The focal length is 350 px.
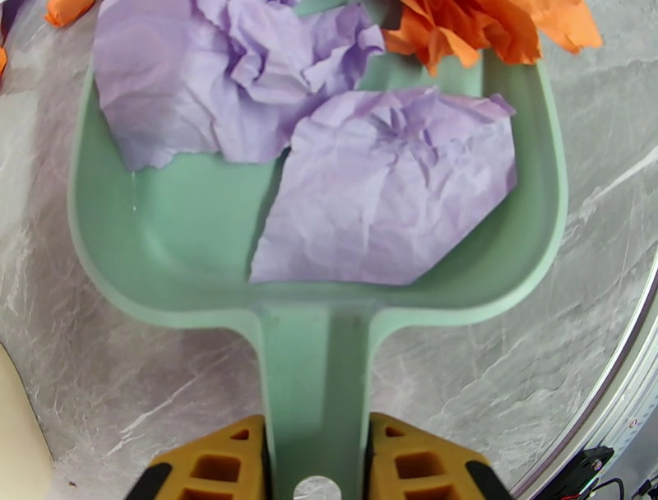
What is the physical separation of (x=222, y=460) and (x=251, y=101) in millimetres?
93

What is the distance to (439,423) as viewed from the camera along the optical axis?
153mm

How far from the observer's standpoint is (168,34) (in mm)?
67

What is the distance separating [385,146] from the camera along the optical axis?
0.298 feet

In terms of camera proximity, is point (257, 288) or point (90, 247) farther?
point (257, 288)

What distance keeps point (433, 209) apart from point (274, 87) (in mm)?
55

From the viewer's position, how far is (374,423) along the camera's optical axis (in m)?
0.08

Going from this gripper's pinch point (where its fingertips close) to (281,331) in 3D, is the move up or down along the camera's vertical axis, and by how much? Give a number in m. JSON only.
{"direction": "up", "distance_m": 0.032}

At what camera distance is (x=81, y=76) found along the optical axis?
9.7 cm

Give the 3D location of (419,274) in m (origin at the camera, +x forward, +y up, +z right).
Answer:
(0.098, -0.005, 0.029)

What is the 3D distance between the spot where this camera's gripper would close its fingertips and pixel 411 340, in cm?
5.8

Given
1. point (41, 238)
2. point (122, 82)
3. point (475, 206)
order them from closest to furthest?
point (122, 82) < point (475, 206) < point (41, 238)

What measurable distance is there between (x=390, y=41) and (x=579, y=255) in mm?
123

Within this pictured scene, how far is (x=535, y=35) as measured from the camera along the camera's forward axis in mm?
62

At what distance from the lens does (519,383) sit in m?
0.15

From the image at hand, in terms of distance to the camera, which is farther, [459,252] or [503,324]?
[503,324]

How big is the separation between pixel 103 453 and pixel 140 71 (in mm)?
231

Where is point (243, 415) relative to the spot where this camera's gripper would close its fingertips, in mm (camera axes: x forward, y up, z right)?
(58, -27, -39)

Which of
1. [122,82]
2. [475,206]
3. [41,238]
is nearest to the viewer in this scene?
[122,82]

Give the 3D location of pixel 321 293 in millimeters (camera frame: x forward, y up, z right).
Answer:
(98, -10, 0)

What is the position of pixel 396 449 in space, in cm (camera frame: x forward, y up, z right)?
(7.0, -4.5, 1.8)

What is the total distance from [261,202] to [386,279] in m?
0.04

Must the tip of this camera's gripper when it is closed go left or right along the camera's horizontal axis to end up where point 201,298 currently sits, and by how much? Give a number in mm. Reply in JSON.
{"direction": "left", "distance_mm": 35}

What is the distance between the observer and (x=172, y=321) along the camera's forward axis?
73mm

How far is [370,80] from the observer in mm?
94

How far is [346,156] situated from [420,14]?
0.05 metres
